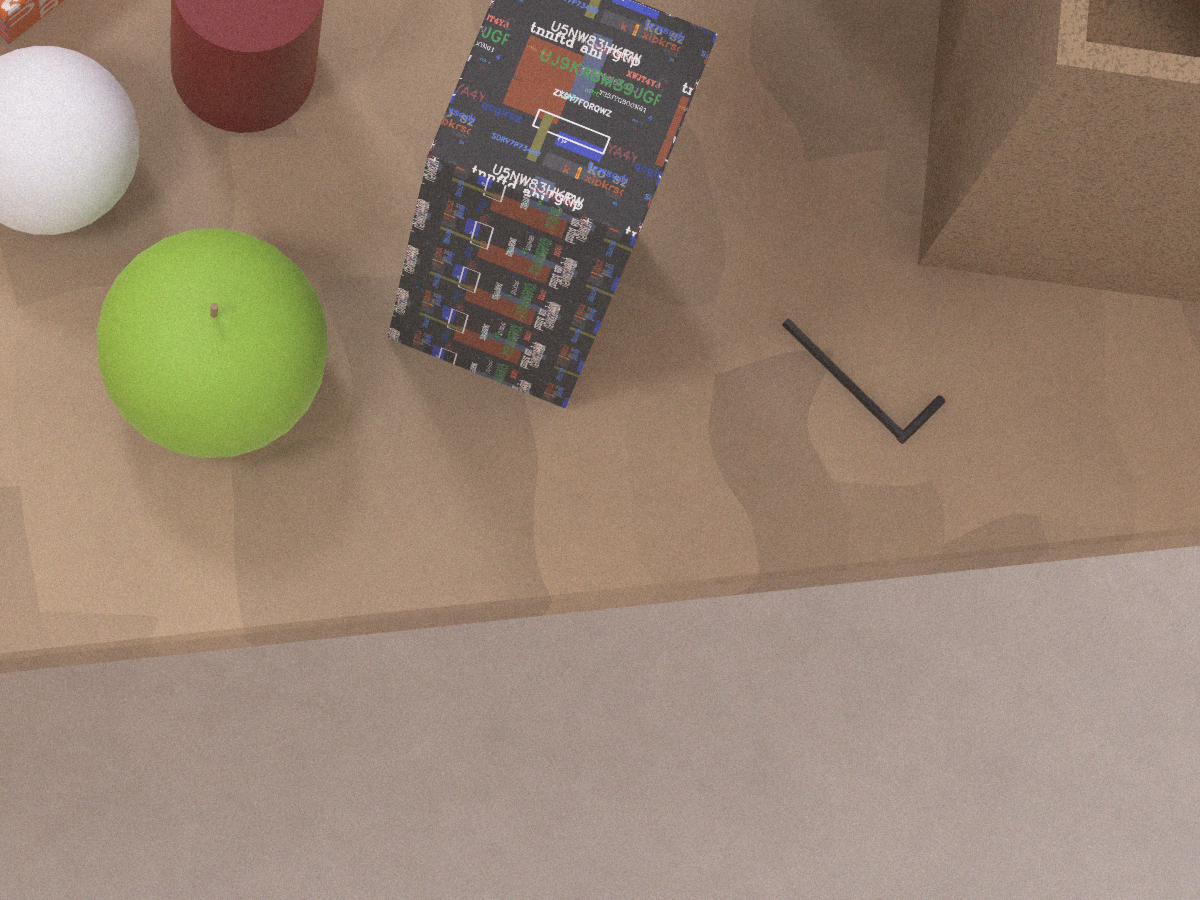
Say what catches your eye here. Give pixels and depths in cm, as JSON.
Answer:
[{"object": "hex key", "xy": [860, 394], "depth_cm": 134.8}]

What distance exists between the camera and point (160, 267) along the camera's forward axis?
1263 millimetres

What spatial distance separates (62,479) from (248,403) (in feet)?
0.298

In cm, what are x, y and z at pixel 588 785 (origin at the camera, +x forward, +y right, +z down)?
(222.0, -0.7, 20.2)

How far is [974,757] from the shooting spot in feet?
7.386

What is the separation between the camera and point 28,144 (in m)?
1.271

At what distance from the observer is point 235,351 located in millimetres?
1253

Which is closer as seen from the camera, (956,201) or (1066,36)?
(1066,36)

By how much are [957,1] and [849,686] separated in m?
0.951

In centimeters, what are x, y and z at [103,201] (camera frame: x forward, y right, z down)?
(129.3, -17.4, -8.7)

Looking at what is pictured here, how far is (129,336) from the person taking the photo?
1.259 metres

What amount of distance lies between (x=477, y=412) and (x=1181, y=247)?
0.259 metres

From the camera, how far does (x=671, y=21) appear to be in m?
1.153

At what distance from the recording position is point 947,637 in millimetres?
2267

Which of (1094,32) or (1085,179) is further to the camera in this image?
(1094,32)

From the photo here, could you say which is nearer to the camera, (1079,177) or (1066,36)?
(1066,36)

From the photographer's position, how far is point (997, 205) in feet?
4.235

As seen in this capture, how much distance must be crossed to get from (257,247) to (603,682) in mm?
992
